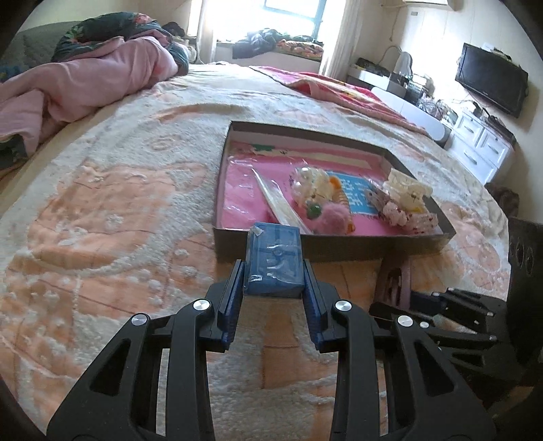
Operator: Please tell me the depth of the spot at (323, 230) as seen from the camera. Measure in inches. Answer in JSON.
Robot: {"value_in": 7.2}
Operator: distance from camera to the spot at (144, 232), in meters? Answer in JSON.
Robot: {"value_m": 0.172}
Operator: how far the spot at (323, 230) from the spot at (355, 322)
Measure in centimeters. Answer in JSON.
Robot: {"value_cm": 12.1}
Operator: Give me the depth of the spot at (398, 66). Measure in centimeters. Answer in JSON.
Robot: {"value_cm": 188.1}
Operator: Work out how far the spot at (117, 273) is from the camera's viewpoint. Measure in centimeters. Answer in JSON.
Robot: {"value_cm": 13.3}
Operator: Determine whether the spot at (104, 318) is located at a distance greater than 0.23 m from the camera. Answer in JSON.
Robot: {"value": false}
